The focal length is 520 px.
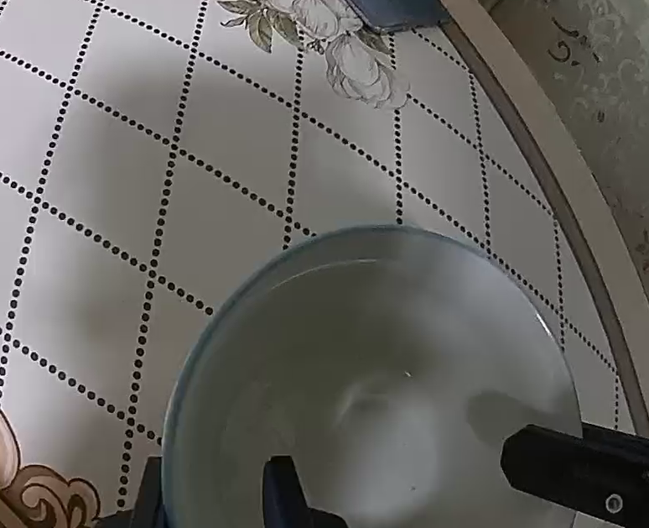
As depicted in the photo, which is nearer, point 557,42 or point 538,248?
point 538,248

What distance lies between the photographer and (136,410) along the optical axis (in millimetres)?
189

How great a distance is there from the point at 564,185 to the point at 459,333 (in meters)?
0.219

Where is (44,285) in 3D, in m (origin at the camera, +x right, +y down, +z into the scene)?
(-0.114, 0.007, 0.190)

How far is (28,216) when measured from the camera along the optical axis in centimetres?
19.5

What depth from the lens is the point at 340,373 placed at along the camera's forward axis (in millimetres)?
154

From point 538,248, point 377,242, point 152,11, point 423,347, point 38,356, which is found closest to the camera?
point 377,242

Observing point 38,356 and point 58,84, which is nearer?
point 38,356

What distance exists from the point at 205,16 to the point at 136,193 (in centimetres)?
11.7

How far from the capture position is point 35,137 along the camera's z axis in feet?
0.677

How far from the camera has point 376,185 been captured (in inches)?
10.19

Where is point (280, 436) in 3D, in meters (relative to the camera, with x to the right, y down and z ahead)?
(-0.012, 0.050, 0.145)

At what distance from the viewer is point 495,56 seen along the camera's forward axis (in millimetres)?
330

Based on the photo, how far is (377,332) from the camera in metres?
0.152

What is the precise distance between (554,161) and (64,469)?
1.090ft

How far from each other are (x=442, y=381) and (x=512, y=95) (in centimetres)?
24.4

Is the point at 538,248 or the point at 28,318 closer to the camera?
the point at 28,318

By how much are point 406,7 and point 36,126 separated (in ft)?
0.776

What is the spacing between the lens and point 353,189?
0.830ft

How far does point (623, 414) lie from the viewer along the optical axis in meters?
0.283

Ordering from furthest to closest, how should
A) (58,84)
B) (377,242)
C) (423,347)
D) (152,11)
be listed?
1. (152,11)
2. (58,84)
3. (423,347)
4. (377,242)

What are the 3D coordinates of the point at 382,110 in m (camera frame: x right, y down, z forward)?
(0.034, -0.085, 0.276)

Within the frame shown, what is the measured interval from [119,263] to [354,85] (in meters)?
0.160
